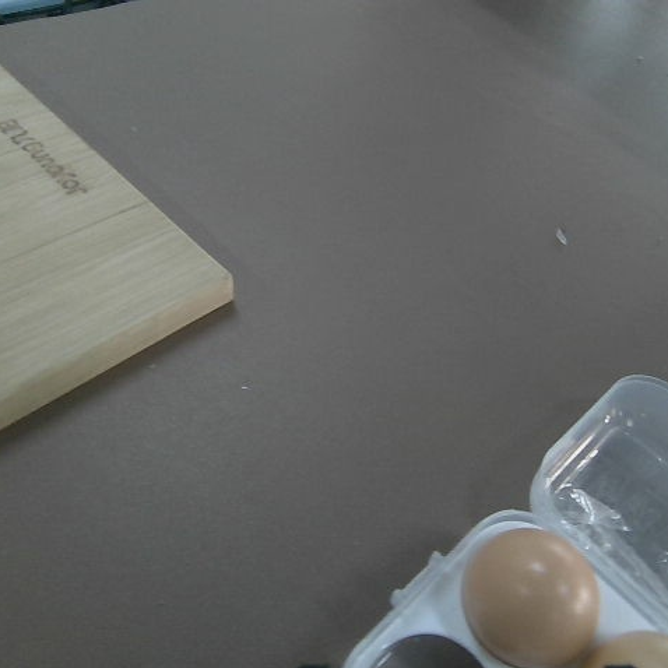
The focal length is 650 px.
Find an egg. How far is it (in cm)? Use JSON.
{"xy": [530, 600], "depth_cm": 19.0}
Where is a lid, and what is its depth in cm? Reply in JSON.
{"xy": [667, 488], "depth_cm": 29.2}
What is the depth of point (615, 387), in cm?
29.5
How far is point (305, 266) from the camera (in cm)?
34.0
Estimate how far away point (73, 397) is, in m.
0.266
